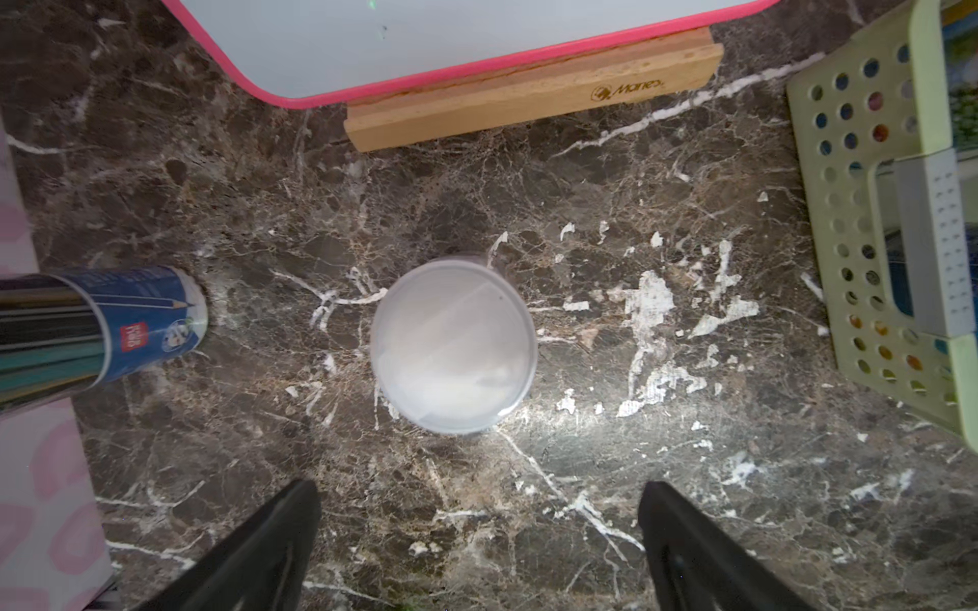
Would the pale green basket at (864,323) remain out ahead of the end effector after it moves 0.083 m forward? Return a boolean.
True
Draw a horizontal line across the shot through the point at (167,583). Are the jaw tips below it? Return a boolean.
False
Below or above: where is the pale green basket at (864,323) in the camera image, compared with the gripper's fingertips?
Above
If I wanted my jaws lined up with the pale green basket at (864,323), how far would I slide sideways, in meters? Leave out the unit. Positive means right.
0.239
